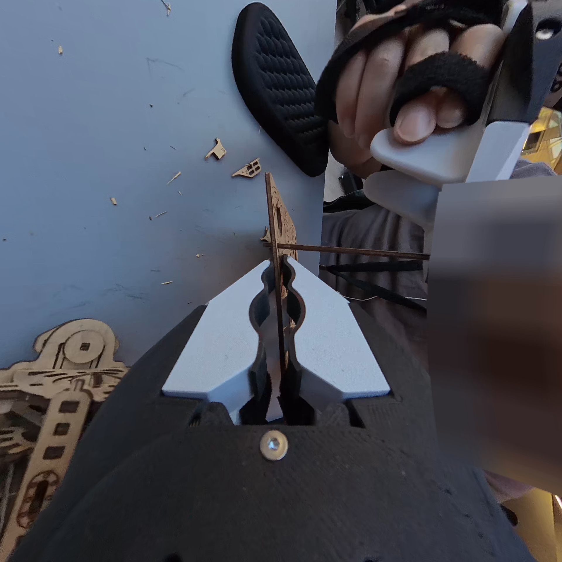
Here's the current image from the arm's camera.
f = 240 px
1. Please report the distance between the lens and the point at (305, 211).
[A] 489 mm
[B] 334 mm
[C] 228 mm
B
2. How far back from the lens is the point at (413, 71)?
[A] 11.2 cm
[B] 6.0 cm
A
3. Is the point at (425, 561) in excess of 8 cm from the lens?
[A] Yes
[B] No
B
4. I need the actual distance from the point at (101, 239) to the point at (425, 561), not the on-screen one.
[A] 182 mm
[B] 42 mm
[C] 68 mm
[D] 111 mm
A
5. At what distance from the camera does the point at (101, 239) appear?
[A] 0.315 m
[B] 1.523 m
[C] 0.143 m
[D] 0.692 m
C
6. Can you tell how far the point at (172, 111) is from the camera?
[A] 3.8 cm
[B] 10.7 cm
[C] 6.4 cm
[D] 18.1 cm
D
